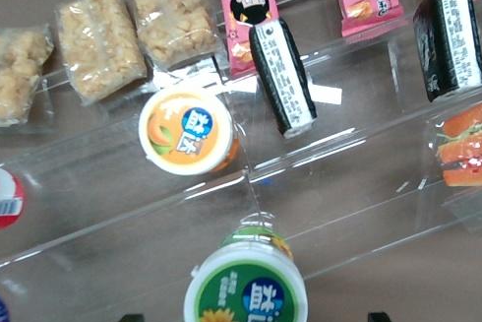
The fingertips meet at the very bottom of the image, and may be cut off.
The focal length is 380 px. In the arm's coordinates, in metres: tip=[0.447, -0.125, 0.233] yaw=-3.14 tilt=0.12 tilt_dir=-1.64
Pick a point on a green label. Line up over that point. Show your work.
Green label: pixel (245, 308)
Where the gripper would land: (261, 309)
Error right in the image ≈ -0.007 m
Error up in the image ≈ 0.000 m
Image right, in the arm's axes = (cos(yaw), sin(yaw)) = (cos(-3.14), sin(-3.14)) = (-1.000, -0.002)
Image up, in the arm's axes = (-sin(yaw), cos(yaw)) = (0.002, -1.000)
Move = error right · image right + error up · image up = -0.007 · (-1.000, -0.002) + 0.000 · (0.002, -1.000) = (0.007, 0.000) m
Target = tip + move = (0.447, -0.125) + (0.007, 0.000) = (0.454, -0.125) m
Distance to move = √(0.007² + 0.000²) = 0.007 m
Lined up before the move (within 0.02 m)? 0.007 < 0.02, so yes
